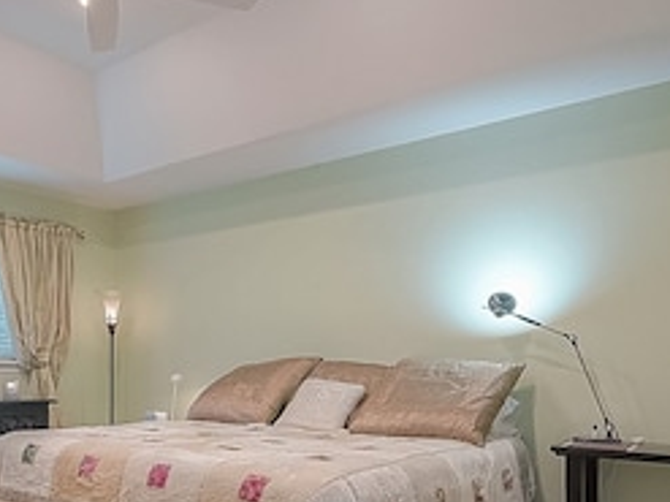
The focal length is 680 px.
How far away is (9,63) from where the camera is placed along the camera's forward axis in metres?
4.00

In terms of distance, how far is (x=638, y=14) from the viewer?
10.6 feet

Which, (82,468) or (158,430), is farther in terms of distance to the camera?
(158,430)

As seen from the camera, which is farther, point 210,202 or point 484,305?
point 210,202

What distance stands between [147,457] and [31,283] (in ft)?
9.30

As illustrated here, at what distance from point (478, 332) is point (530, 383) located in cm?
39

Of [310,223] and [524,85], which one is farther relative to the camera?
[310,223]

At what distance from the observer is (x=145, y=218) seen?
555 cm

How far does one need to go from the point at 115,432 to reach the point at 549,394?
7.52 feet

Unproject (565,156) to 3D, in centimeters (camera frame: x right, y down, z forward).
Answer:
(113, -43, 404)

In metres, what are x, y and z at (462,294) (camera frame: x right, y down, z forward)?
(0.67, 0.29, 4.15)

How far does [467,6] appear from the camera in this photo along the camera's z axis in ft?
11.4

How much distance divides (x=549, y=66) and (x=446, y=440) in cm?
175

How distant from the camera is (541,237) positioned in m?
4.01

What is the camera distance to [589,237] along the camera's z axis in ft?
12.8

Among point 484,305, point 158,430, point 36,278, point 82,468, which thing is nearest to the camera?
point 82,468

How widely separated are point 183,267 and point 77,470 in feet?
9.23

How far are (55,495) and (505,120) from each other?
3100 mm

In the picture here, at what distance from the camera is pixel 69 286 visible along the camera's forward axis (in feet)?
16.7

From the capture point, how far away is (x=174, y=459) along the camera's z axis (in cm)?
239

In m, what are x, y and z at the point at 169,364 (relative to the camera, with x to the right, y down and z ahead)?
(-1.32, 0.91, 5.18)

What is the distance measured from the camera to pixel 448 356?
4122 mm

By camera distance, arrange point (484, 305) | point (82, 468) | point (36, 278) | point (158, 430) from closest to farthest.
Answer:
point (82, 468), point (158, 430), point (484, 305), point (36, 278)
